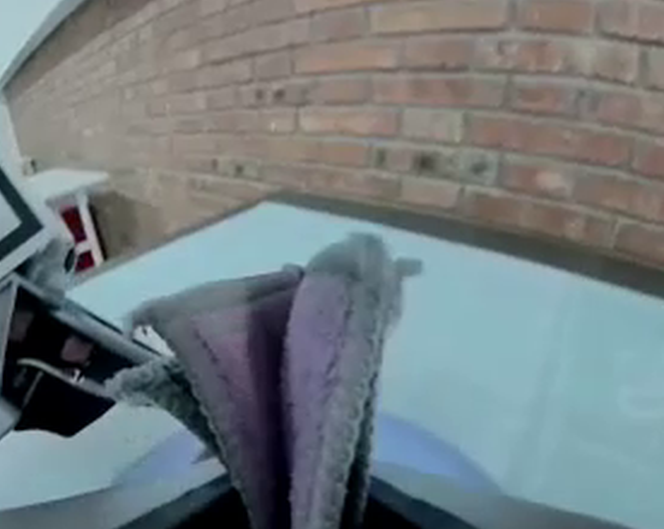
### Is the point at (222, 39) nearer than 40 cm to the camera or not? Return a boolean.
false

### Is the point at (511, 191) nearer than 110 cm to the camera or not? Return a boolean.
true

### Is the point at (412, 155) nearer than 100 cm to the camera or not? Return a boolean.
true

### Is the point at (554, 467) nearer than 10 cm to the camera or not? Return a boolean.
false

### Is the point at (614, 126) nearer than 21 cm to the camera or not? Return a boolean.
false

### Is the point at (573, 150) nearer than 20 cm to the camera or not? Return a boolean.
false

